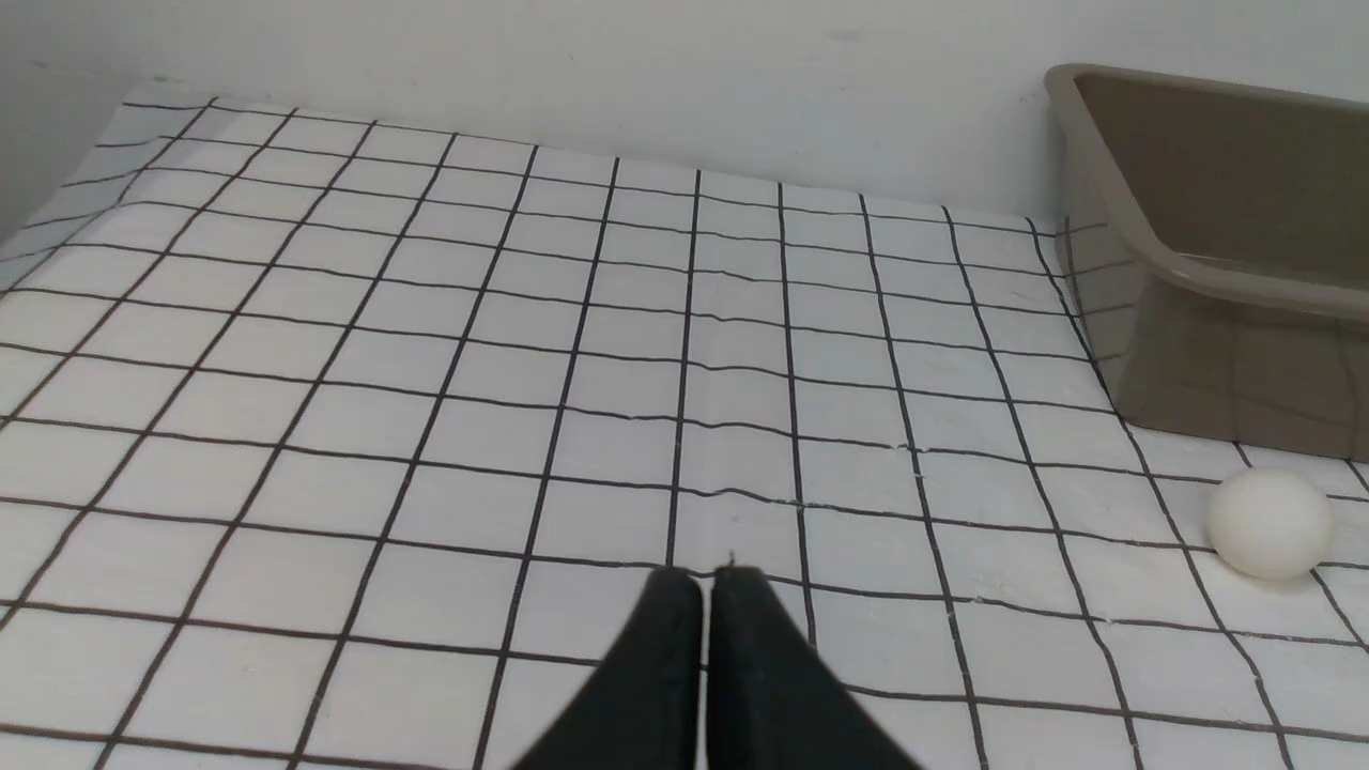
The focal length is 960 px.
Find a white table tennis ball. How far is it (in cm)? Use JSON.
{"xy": [1271, 525], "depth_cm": 34.4}
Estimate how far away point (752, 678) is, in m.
0.088
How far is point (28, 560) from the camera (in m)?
0.296
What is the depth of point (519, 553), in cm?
32.2
